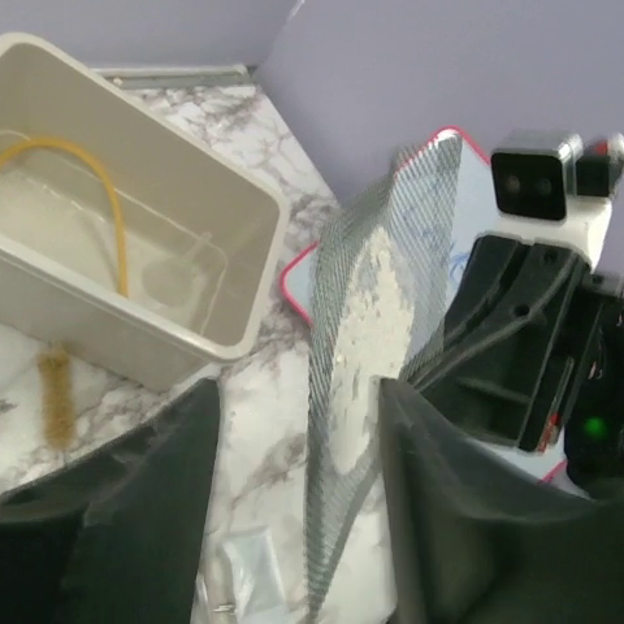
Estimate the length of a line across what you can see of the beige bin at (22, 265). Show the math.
Real size: about 23.0 cm
Opposite edges: (13, 325), (152, 111)
Size in the image = sqrt((152 - 13)^2 + (325 - 111)^2) = 255 px
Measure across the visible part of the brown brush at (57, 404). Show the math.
Real size: about 9.5 cm
Opposite edges: (53, 346), (61, 450)
Size in the image = sqrt((61 - 53)^2 + (450 - 346)^2) = 104 px
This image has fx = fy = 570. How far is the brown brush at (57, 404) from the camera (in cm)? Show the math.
Distance from the camera = focal length * real size / size in the image = 570 * 9.5 / 104 = 52.1 cm
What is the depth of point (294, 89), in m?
0.919
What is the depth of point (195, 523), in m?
0.113
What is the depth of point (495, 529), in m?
0.049
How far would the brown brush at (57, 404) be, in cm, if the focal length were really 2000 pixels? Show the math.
Distance from the camera = focal length * real size / size in the image = 2000 * 9.5 / 104 = 182.7 cm
